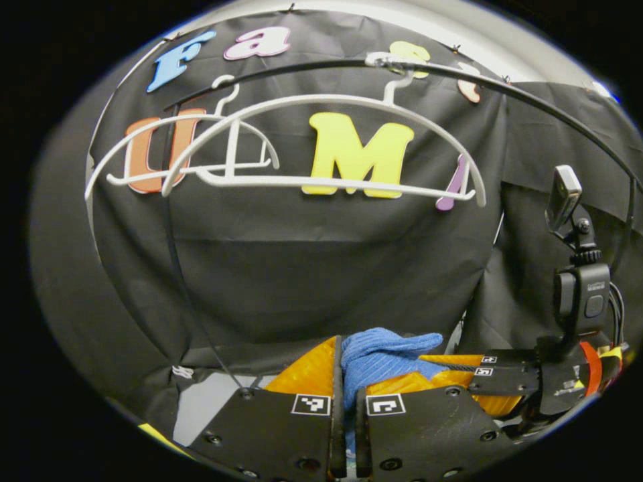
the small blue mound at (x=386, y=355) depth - 96 millimetres
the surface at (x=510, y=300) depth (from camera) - 653 millimetres
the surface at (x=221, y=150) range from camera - 521 millimetres
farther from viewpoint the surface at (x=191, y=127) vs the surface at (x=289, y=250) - the surface at (x=289, y=250)
